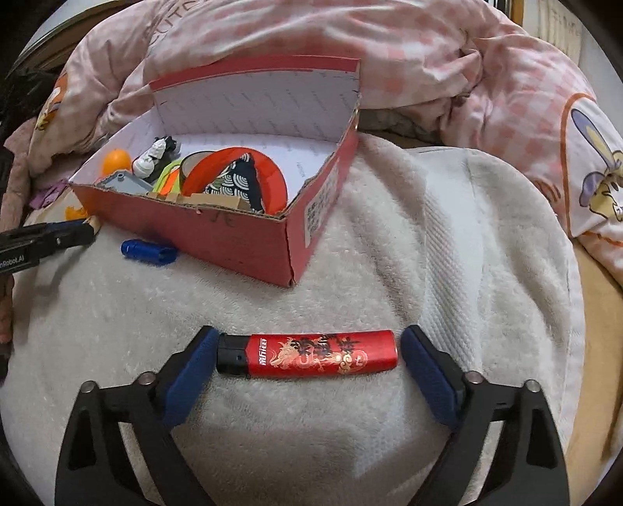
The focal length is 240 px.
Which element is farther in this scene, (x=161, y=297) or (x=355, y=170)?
(x=355, y=170)

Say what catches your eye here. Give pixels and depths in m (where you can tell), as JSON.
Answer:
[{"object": "towel", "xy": [429, 234], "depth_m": 0.140}, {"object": "box", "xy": [217, 241], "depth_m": 0.116}, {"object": "red hoop", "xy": [233, 170]}, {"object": "red lighter", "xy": [311, 353], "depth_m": 0.097}]

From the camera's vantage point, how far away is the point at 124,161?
19.1cm

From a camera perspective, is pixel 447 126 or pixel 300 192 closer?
pixel 300 192

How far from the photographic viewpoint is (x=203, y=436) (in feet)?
0.259

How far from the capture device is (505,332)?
0.102 metres

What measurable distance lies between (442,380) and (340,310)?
6.5cm

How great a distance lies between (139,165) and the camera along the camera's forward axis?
16.6 cm

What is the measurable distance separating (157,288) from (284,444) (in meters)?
0.113

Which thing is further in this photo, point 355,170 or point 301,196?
point 355,170

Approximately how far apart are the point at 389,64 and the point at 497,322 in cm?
21.7

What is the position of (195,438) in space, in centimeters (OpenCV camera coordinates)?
(-5.3, 8.1, 7.8)

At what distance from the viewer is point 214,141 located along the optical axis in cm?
23.4

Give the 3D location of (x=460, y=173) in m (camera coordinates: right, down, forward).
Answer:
(0.131, -0.078, 0.172)

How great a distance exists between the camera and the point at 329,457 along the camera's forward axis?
72 millimetres

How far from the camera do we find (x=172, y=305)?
11.9 centimetres

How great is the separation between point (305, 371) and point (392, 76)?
235 millimetres

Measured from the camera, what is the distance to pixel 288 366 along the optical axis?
0.093 metres
